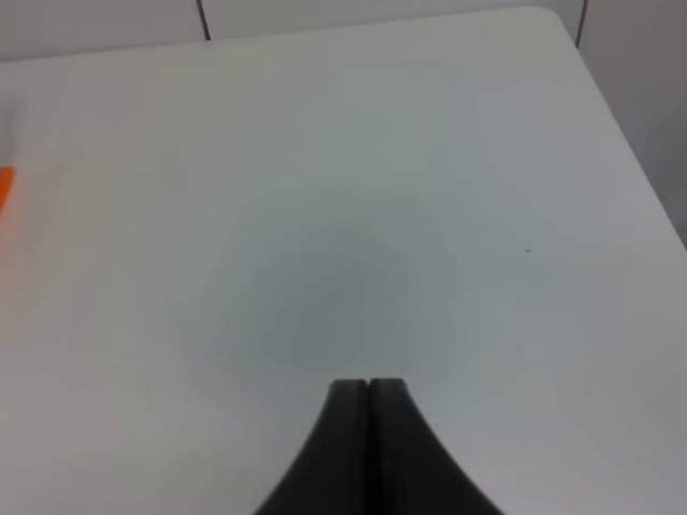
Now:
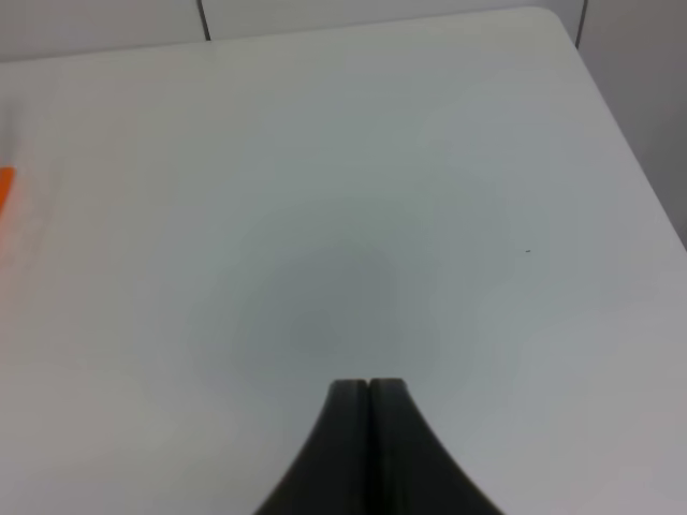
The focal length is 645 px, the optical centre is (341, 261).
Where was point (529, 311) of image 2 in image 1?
[529, 311]
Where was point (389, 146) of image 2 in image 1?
[388, 145]
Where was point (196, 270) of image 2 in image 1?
[195, 270]
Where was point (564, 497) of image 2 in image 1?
[563, 497]
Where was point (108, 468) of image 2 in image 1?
[107, 468]
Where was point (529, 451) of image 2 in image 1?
[528, 451]
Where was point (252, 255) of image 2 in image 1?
[251, 255]
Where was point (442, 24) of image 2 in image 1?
[442, 23]
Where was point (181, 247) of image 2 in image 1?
[180, 246]
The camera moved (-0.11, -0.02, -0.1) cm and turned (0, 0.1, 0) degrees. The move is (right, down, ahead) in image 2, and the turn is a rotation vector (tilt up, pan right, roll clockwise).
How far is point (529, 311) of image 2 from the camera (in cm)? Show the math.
Same point in image 1: (529, 311)
Lens distortion: small
Without the rotation = (529, 311) rotated by (0, -0.1, 0) degrees = (528, 311)
Parallax in x = 528 - 529 = -1 px, too small to triangulate
Estimated depth: about 43.1 cm
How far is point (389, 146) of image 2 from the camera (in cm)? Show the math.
Same point in image 1: (388, 145)
Lens distortion: small
Without the rotation = (388, 145) rotated by (0, -0.1, 0) degrees = (387, 145)
Parallax in x = 387 - 389 = -2 px, too small to triangulate
Estimated depth: about 55.5 cm
